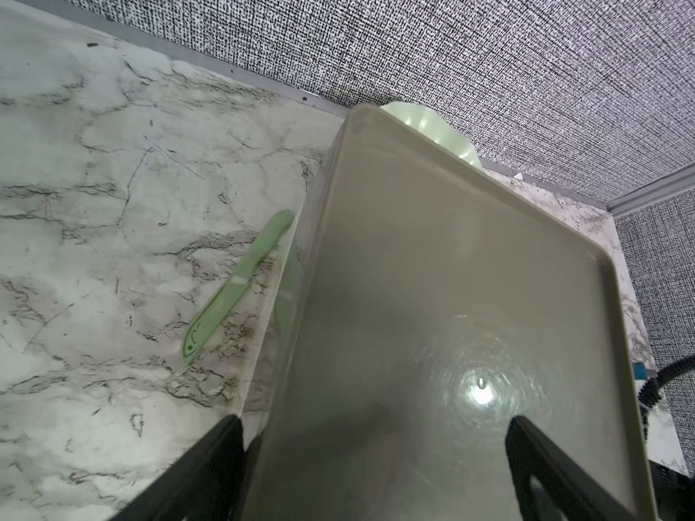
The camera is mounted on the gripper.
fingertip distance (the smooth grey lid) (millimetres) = 63
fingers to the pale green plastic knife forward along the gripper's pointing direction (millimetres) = 180
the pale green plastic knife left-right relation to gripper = left
